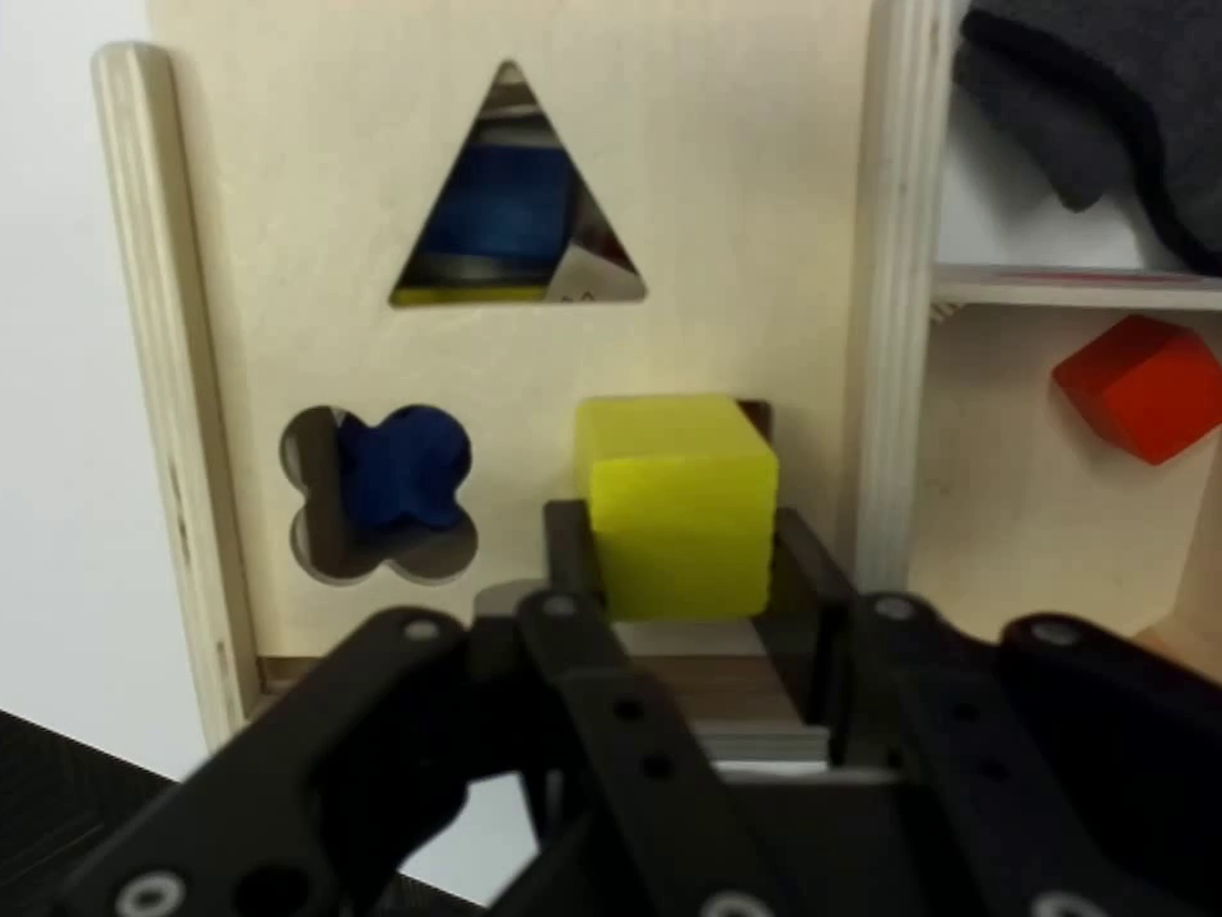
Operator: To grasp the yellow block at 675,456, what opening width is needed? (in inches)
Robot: 1.2in.
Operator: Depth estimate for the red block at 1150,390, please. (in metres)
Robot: 0.261m.
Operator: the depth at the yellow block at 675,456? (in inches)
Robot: 6.1in.
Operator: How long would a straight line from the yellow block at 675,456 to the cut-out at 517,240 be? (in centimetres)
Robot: 11.8cm.
